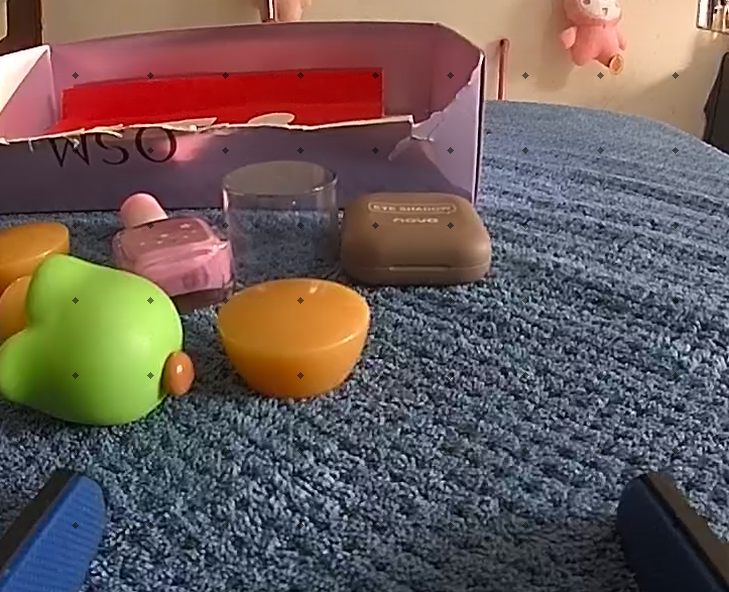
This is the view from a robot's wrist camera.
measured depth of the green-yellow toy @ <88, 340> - 121mm.
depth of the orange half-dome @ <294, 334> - 143mm.
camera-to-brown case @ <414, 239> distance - 194mm.
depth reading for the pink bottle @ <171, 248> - 181mm.
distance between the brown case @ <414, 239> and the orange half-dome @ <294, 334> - 66mm.
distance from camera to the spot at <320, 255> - 199mm.
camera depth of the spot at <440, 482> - 120mm.
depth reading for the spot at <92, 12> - 1389mm.
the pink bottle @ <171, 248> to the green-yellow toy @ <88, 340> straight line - 65mm.
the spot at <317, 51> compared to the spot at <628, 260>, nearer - The spot at <628, 260>.
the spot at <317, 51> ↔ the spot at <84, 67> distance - 189mm.
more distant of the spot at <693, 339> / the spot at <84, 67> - The spot at <84, 67>.
